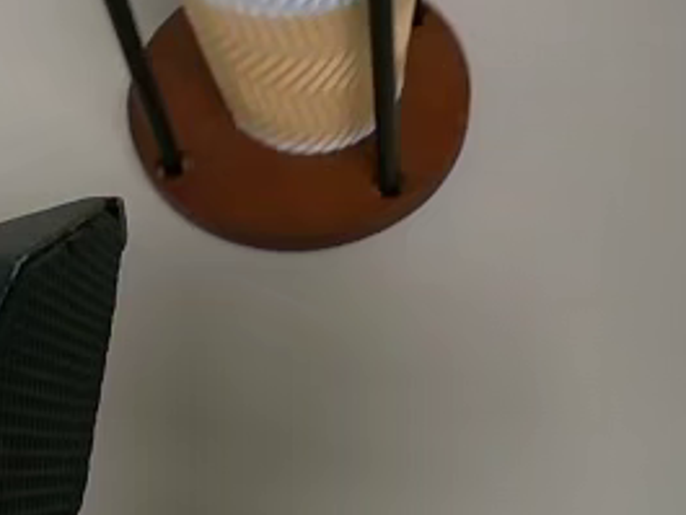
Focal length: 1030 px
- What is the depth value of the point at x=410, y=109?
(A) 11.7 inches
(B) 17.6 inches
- A
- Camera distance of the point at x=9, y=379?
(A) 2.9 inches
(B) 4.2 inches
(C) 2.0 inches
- A
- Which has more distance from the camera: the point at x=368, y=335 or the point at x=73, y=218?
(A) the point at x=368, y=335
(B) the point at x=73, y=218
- A
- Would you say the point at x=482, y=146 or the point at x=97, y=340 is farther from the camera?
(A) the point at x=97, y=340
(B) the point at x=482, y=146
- B
